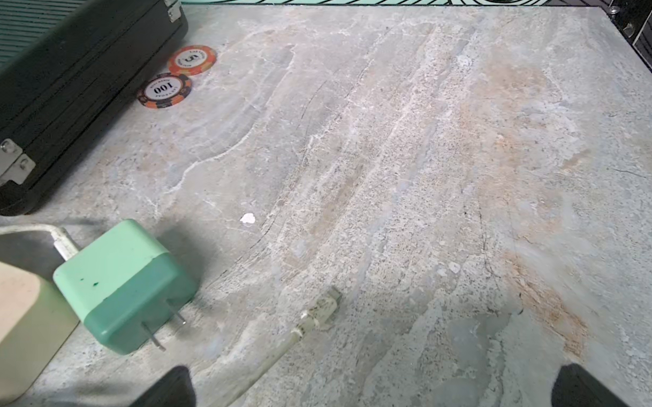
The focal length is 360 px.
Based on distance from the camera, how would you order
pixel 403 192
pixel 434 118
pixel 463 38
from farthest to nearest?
pixel 463 38 > pixel 434 118 > pixel 403 192

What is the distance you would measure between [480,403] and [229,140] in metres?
0.218

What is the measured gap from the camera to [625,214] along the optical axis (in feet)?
0.699

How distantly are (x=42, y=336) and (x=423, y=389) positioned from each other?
17.7 centimetres

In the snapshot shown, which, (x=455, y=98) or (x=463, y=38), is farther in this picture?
(x=463, y=38)

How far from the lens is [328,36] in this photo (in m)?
0.349

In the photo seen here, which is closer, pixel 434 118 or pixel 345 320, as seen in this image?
pixel 345 320

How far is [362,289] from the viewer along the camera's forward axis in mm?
198

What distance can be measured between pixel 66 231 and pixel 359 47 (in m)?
0.260

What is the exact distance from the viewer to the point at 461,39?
13.11 inches

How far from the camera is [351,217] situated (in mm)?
226

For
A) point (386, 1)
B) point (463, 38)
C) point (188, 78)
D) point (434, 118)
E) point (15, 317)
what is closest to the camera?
point (15, 317)

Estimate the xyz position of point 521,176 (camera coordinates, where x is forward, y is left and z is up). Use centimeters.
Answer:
(23.6, -13.6, 1.8)

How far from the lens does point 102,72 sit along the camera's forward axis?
259mm

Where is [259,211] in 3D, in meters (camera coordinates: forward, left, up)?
(0.233, 0.040, -0.004)

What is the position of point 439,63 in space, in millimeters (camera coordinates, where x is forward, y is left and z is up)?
(314, -105, 119)

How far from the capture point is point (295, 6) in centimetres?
38.4

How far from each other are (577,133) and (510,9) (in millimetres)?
184

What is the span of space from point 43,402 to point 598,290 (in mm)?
279

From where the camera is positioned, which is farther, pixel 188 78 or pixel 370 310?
pixel 188 78

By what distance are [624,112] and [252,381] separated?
32.8 centimetres

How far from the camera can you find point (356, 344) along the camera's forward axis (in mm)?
182

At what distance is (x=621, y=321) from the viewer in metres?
0.176
